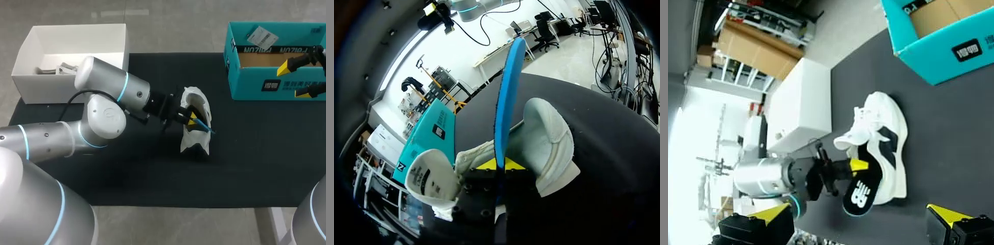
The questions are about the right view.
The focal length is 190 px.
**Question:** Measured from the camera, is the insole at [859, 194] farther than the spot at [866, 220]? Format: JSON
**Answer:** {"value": false}

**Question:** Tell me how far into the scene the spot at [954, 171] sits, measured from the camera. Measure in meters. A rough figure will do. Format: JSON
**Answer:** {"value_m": 0.31}

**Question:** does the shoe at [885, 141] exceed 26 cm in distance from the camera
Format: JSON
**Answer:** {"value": true}

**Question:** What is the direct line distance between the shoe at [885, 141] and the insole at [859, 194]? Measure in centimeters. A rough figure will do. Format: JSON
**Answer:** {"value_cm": 14}

